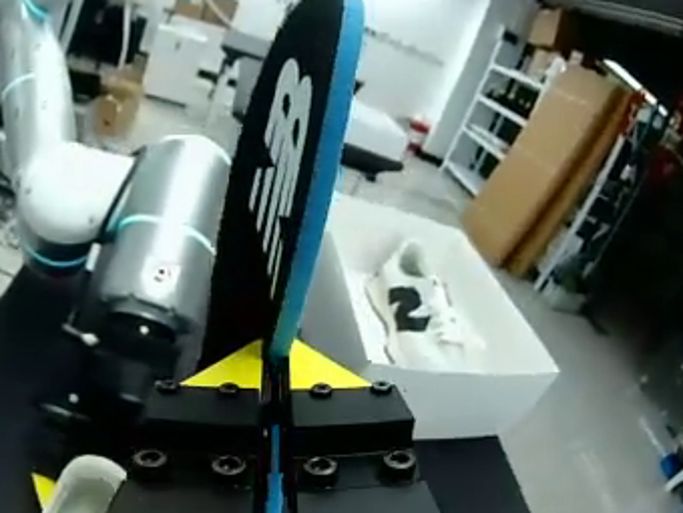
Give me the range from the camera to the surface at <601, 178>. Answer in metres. 2.810
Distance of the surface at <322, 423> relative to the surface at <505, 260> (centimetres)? 350.0
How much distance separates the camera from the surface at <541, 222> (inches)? 124.2
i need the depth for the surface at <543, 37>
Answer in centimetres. 388.2
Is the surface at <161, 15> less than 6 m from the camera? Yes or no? yes
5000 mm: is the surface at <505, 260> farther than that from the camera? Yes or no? no
